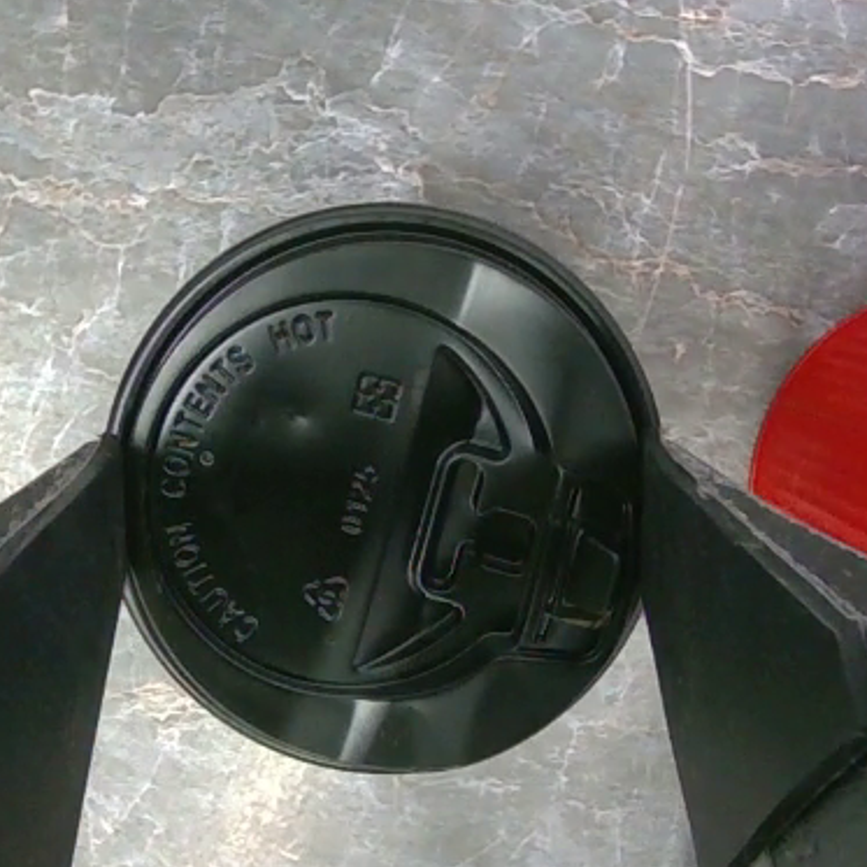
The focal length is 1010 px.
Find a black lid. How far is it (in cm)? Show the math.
Position in the image: (382, 414)
Edge pixels: (346, 765), (408, 208)
Span in pixels = √((408 − 346)² + (765 − 208)²) = 560 px
Actual span ≈ 8.5 cm
Distance from the camera = focal length × actual span ÷ span in pixels = 1010 × 8.5 ÷ 560 = 15.3 cm
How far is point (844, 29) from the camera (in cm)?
24.8
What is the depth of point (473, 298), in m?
0.145
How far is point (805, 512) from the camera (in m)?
0.231
